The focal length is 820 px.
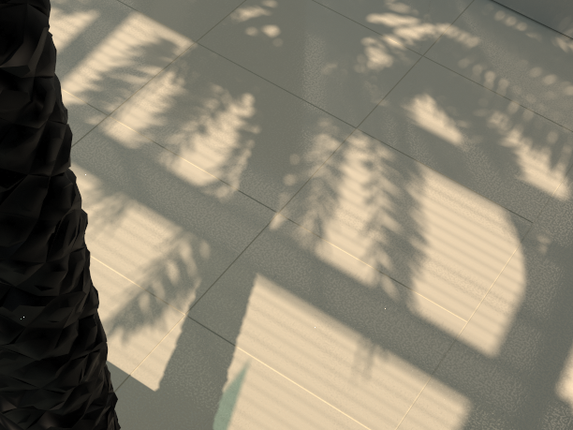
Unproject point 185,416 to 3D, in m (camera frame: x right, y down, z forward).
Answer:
(-0.45, 0.88, 3.53)

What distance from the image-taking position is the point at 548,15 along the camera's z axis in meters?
5.73

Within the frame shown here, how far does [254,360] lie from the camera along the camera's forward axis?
12.4 ft

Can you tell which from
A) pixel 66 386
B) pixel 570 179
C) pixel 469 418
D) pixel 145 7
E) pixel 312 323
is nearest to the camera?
pixel 66 386

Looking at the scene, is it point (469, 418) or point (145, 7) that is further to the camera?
point (145, 7)

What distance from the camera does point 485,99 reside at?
17.1ft

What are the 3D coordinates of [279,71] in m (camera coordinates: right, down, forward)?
(-0.05, -0.82, 5.15)

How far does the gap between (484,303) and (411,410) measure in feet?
2.54

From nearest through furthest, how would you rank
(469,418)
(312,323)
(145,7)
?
1. (469,418)
2. (312,323)
3. (145,7)

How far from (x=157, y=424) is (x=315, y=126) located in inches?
82.7

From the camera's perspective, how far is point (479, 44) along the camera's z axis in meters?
5.56

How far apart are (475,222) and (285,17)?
188cm

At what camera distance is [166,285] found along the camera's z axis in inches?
158

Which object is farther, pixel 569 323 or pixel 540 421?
pixel 569 323

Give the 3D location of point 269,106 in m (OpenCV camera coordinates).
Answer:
(-0.10, -0.60, 4.94)

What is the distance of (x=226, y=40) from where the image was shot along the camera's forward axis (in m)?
5.28

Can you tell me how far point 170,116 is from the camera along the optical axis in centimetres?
479

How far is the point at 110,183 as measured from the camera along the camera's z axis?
441 cm

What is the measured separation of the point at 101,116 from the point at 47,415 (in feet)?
11.4

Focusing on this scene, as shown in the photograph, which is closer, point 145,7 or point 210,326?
point 210,326

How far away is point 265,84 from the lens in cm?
506

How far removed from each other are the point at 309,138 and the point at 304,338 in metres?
1.36

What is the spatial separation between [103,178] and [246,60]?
1.27 meters
